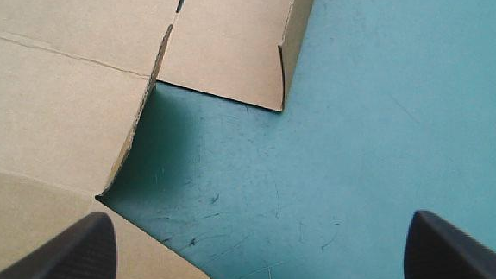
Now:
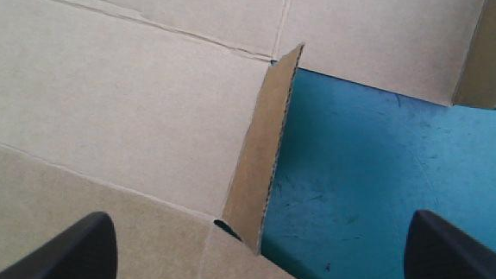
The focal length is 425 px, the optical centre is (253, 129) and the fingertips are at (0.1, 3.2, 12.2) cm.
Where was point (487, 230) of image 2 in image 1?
[311, 199]
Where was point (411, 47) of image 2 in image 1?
[252, 72]
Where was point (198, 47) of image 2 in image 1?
[96, 69]
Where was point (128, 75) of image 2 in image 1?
[33, 87]
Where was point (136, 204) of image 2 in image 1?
[23, 186]
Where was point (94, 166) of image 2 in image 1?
out of view
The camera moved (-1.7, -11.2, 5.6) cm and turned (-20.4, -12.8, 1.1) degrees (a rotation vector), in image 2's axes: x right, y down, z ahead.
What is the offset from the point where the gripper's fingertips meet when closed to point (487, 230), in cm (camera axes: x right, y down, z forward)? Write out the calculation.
Match in image 1: (311, 199)
Lens distortion: small
Corrected for the turn = (311, 199) rotated by (20.4, 12.8, -1.1) degrees = (414, 43)
Parallax in y = 43 − 230 = -187 px
Pixels from centre = 43 − 129 = -86 px
Depth = (focal length × move down − pixels from centre × move ahead) / parallax = (425 × (-11.2) − (-86) × 5.6) / (-187) = (-4760 − (-481.6)) / (-187) = -4278.4 / (-187) = 22.9 cm
Right of the camera = (x − centre x) × depth / focal length = (487 − 253) × 22.9 / 425 = 12.6 cm
Down from the camera = (y − centre y) × depth / focal length = (230 − 129) × 22.9 / 425 = 5.4 cm
Offset = (right, down, depth) − fingertips = (12.6, 5.4, 22.9) − (0.1, 3.2, 12.2) = (12.5, 2.2, 10.7) cm
If I closed now, would that point be between the fingertips? no
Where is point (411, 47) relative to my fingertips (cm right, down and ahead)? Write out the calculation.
Match in image 1: (252, 72)
Lens distortion: small
Corrected for the turn = (252, 72) rotated by (20.4, 12.8, -1.1) degrees = (353, -103)
Parallax in y = -103 − 47 = -150 px
Pixels from centre = -103 − 129 = -232 px
Depth = (focal length × move down − pixels from centre × move ahead) / parallax = (425 × (-11.2) − (-232) × 5.6) / (-150) = (-4760 − (-1299.2)) / (-150) = -3460.8 / (-150) = 23.1 cm
Right of the camera = (x − centre x) × depth / focal length = (411 − 253) × 23.1 / 425 = 8.6 cm
Down from the camera = (y − centre y) × depth / focal length = (47 − 129) × 23.1 / 425 = -4.5 cm
Offset = (right, down, depth) − fingertips = (8.6, -4.5, 23.1) − (0.1, 3.2, 12.2) = (8.5, -7.7, 10.9) cm
If I closed now, would that point be between the fingertips? no
